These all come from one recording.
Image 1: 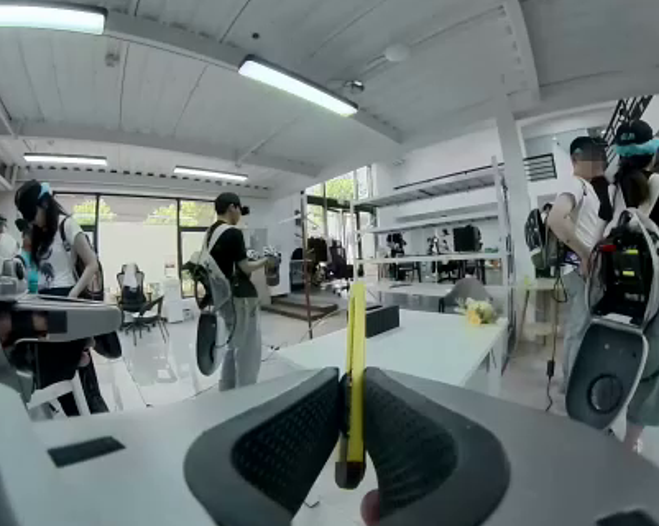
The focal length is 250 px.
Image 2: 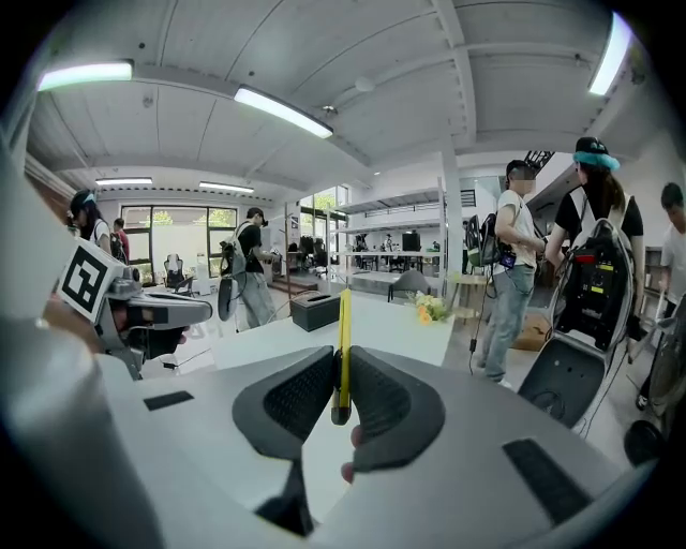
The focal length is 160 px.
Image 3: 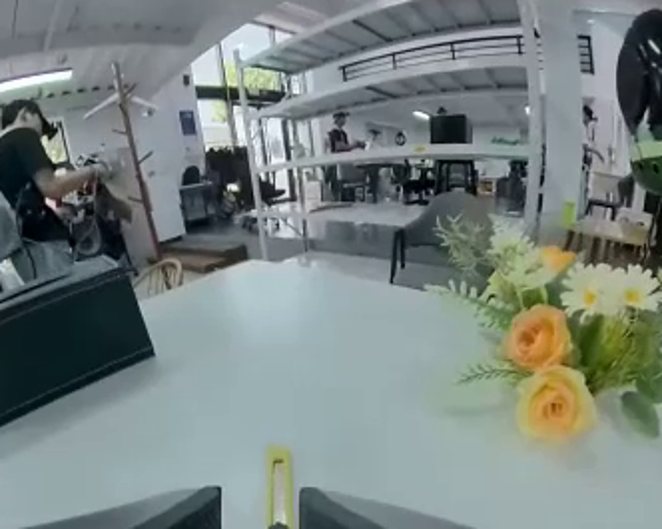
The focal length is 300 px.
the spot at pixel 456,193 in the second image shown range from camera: 1.97 metres.
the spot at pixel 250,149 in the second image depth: 2.16 metres.
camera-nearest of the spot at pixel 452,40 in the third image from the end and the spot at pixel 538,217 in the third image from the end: The spot at pixel 538,217 in the third image from the end.
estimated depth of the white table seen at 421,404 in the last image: 0.18 metres.
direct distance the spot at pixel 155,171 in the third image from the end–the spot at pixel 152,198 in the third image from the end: 0.64 metres.
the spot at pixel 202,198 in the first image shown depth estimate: 5.25 metres.
